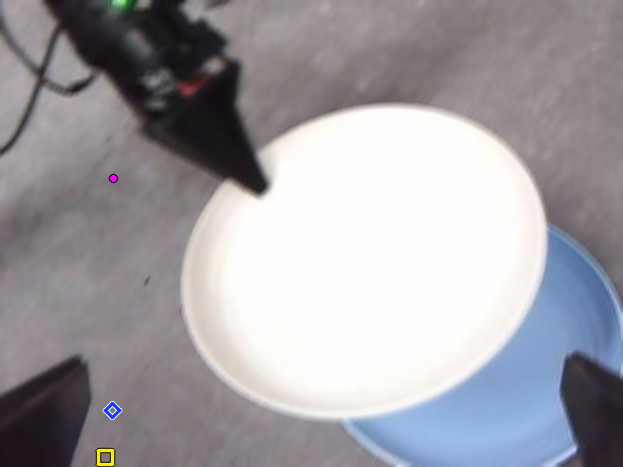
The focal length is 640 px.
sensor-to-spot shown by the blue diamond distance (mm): 456
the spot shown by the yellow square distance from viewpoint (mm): 437
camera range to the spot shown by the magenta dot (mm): 590
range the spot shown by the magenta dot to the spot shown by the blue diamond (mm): 223
